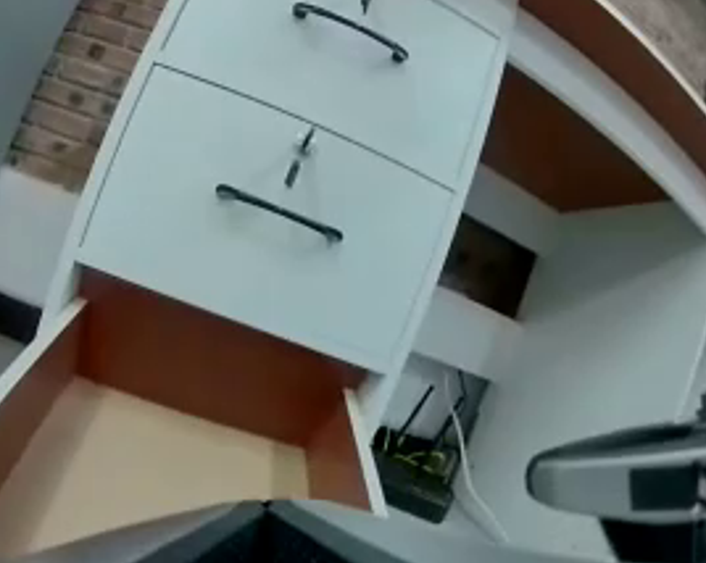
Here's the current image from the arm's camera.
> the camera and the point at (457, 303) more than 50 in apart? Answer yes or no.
no
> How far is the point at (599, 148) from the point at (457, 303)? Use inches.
15.9
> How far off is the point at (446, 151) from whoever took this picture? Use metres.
0.378
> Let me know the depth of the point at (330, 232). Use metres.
0.330
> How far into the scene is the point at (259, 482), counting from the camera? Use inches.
13.8
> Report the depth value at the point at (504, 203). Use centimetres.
89.6
